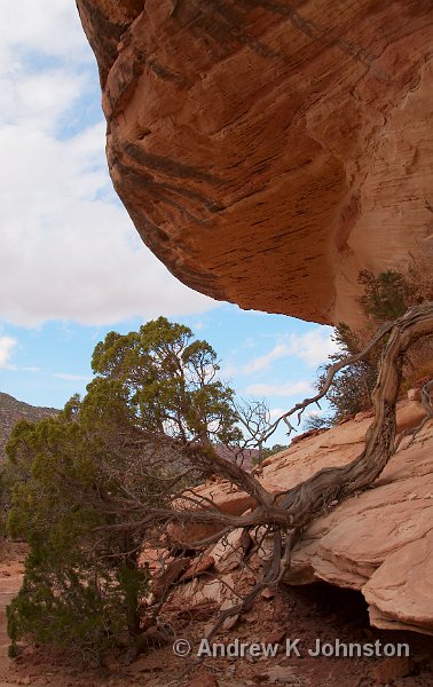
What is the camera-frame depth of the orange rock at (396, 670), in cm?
581.6
